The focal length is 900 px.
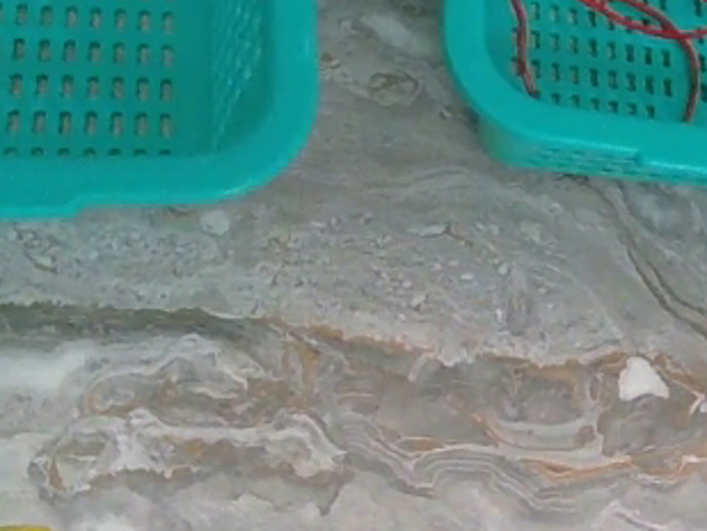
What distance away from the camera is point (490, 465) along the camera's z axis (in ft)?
1.110

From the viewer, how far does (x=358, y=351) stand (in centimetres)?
34.7

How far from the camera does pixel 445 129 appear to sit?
378 millimetres

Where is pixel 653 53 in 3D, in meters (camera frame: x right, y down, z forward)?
(0.137, -0.098, 0.396)

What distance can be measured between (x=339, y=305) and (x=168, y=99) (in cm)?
10.7

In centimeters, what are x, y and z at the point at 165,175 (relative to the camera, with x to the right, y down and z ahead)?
(-4.9, -2.4, 24.8)

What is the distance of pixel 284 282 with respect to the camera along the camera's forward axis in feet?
1.154

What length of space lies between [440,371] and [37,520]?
0.481ft

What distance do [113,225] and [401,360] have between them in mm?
119

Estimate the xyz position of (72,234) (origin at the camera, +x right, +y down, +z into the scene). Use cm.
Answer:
(-10.2, -1.2, 35.0)

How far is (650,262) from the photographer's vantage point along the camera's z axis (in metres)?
0.369

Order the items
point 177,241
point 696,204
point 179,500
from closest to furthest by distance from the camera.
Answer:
1. point 179,500
2. point 177,241
3. point 696,204

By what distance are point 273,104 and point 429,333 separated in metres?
0.129

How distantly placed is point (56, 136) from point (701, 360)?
0.269 m

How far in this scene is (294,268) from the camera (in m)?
0.354

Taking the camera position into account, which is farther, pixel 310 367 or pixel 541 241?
pixel 541 241

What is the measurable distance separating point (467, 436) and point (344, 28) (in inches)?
7.02

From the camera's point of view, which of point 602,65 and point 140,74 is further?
point 602,65

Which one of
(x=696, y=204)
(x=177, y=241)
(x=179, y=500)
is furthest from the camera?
(x=696, y=204)

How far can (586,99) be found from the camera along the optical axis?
0.385 metres

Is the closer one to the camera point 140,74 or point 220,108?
point 220,108

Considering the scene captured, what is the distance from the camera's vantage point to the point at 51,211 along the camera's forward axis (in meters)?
0.245

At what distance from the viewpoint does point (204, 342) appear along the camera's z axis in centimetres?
34.3
